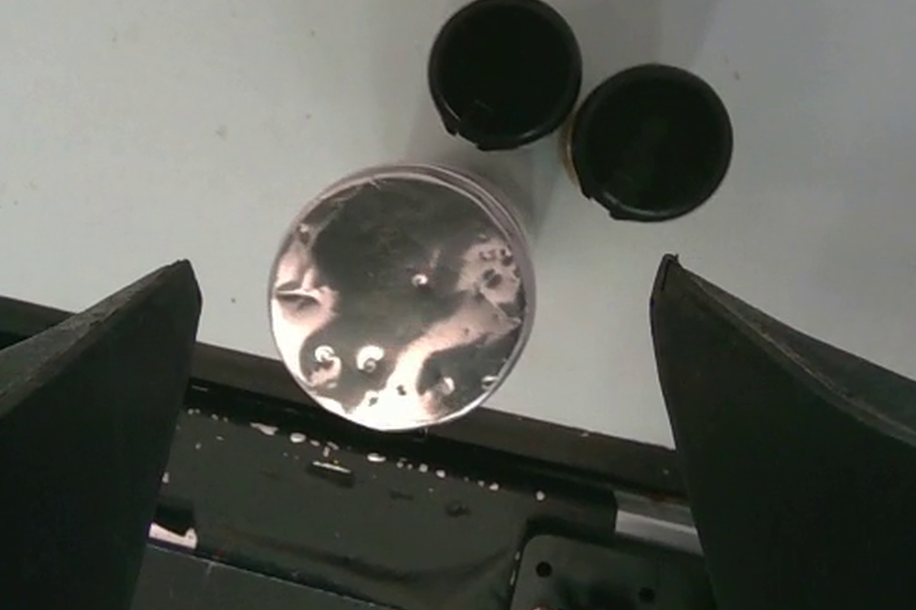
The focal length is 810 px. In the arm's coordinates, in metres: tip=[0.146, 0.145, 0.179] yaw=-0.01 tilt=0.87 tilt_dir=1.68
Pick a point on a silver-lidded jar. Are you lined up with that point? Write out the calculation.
Silver-lidded jar: pixel (403, 263)
Where the gripper would land, going straight down: (439, 271)
Gap right in the picture ≈ -0.008 m
Gap up in the picture ≈ 0.001 m
Picture right, in the arm's axes = (cos(yaw), sin(yaw)) = (cos(-0.01), sin(-0.01)) = (1.000, -0.010)
Picture up, in the arm's axes = (-sin(yaw), cos(yaw)) = (0.010, 1.000)
Move = gap right × picture right + gap up × picture up = -0.008 × (1.000, -0.010) + 0.001 × (0.010, 1.000) = (-0.008, 0.001) m
Target = tip + move = (0.146, 0.145) + (-0.008, 0.001) = (0.138, 0.146) m
Distance to move = √((-0.008)² + 0.001²) = 0.008 m
Lined up (within 0.02 m)? 0.008 < 0.02, so yes
